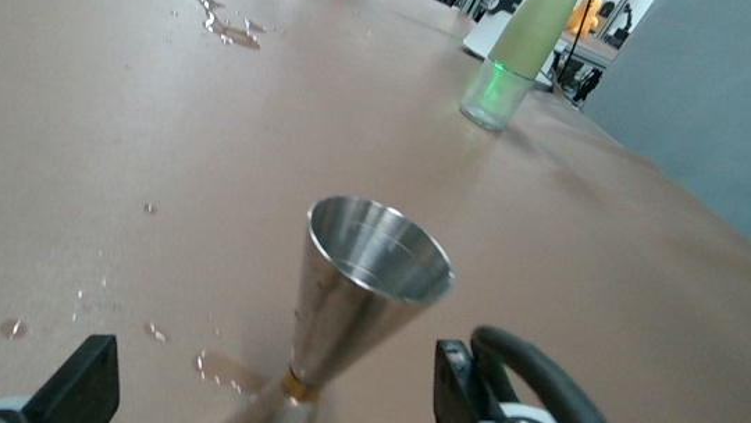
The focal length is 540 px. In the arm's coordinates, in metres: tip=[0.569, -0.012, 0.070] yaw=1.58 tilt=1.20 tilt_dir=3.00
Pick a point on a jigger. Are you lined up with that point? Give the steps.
Jigger: pixel (346, 326)
Where the gripper would land if lowered vertically: (276, 365)
Offset right in the picture ~ 0.013 m
Offset up in the picture ~ -0.001 m
Picture right, in the arm's axes = (cos(yaw), sin(yaw)) = (cos(1.58), sin(1.58)) = (-0.009, 1.000)
Picture up, in the arm's axes = (-sin(yaw), cos(yaw)) = (-1.000, -0.009)
Move = offset right * picture right + offset up * picture up = 0.013 * (-0.009, 1.000) + (-0.001) * (-1.000, -0.009) = (0.001, 0.013) m
New position = tip + move = (0.569, -0.012) + (0.001, 0.013) = (0.570, 0.001) m
Length of the move = sqrt(0.001**2 + 0.013**2) = 0.013 m
Lined up (within 0.02 m)? 0.013 < 0.02, so yes
